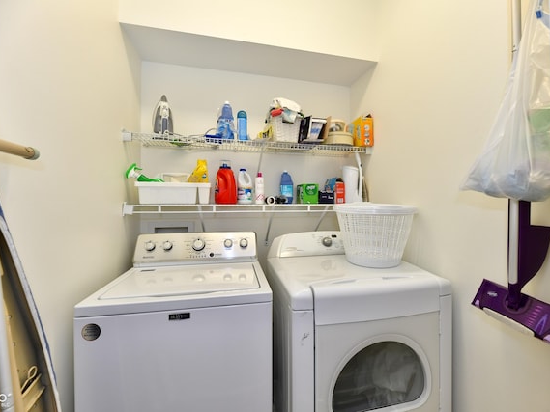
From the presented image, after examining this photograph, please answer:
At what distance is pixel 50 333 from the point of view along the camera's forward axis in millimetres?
918

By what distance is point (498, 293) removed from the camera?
0.86 m

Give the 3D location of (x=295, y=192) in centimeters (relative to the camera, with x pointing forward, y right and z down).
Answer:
(197, 17, -11)

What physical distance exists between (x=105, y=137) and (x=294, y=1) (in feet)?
4.75

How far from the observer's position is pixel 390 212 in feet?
3.91

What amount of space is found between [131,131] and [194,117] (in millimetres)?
435

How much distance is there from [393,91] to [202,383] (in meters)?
1.88

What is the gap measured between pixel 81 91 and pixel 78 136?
0.64ft

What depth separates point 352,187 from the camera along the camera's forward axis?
5.98 ft

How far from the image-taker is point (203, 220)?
187cm

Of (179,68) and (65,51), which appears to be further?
(179,68)

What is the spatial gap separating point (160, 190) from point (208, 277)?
2.01ft

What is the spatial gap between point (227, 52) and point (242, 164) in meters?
0.76

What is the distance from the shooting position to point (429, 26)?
1.27 m

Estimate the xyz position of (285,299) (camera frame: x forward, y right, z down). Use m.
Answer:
(1.08, 0.05, 0.41)

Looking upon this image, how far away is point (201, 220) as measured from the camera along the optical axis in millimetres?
1853

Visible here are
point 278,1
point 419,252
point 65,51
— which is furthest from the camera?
point 278,1

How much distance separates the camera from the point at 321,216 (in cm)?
201

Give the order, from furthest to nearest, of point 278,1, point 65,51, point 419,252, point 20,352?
1. point 278,1
2. point 419,252
3. point 65,51
4. point 20,352

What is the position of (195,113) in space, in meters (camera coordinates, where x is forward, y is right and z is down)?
(1.87, -0.58, -0.69)

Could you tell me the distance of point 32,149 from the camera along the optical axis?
2.33ft

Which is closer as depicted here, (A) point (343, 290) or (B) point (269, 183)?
(A) point (343, 290)
